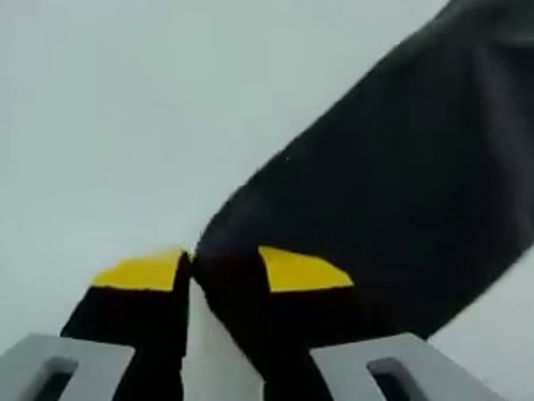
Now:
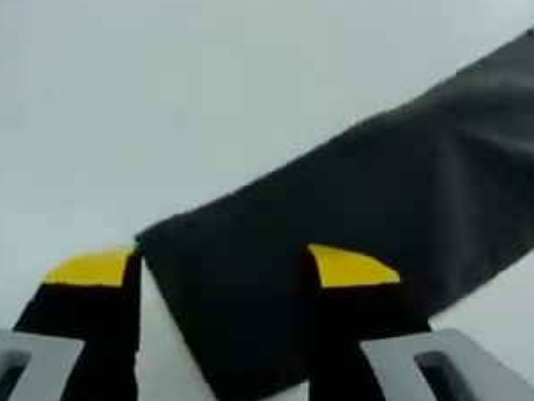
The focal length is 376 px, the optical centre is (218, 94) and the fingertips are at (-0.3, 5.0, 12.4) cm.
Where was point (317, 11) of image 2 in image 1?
out of view
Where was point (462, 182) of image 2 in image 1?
[508, 96]
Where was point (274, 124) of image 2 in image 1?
[297, 79]
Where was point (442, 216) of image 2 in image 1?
[499, 143]
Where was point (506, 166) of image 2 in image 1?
out of view
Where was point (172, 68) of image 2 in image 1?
[174, 47]
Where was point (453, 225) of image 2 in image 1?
[512, 151]
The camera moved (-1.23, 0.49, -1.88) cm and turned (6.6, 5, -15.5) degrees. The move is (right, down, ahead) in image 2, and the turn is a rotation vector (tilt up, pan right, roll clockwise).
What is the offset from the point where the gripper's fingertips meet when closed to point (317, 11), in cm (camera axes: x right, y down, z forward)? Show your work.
Same point in image 1: out of view, so can't triangulate
Estimated depth ≈ 28.1 cm
Right of the camera ≈ 7.7 cm
Down from the camera ≈ -6.4 cm
From the fingertips = (right, down, depth) - fingertips = (7.7, -6.4, 28.1) - (-0.3, 5.0, 12.4) = (8.0, -11.4, 15.7) cm
Would the fingertips close on that exact spot? no
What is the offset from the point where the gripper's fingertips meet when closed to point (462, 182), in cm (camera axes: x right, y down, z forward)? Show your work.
Same point in image 1: (508, 96)
Lens distortion: significant, but it mostly cancels in the depth
With the camera's turn undone = (508, 96) rotated by (-6.6, -5, 15.5) degrees = (448, 208)
Disparity in y = 208 - 182 = 26 px
Pixels from centre = 208 - 94 = 114 px
Depth = (focal length × move down - pixels from centre × move ahead) / disparity = (376 × 0.49 - 114 × (-1.88)) / 26 = (184.24 - (-214.32)) / 26 = 398.56 / 26 = 15.3 cm
Right of the camera ≈ 12.0 cm
Down from the camera ≈ 4.4 cm
From the fingertips = (right, down, depth) - fingertips = (12.0, 4.4, 15.3) - (-0.3, 5.0, 12.4) = (12.3, -0.6, 2.9) cm
Would the fingertips close on that exact spot? no
